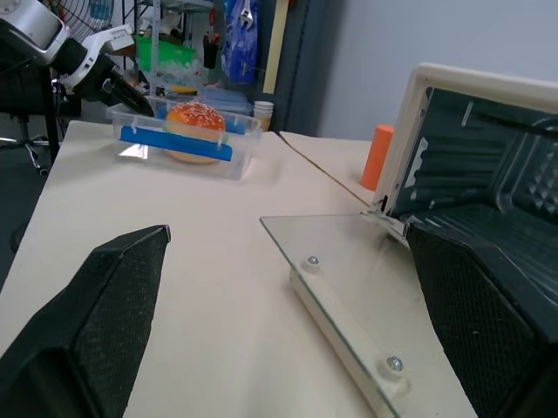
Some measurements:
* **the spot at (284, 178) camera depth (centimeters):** 52.0
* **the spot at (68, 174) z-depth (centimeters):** 41.1
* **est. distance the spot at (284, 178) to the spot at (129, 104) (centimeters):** 24.5
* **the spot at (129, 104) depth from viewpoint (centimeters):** 48.2
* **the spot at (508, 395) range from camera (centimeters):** 6.2
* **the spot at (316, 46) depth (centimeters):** 102.7
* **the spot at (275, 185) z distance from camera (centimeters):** 49.4
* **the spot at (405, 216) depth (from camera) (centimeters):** 37.1
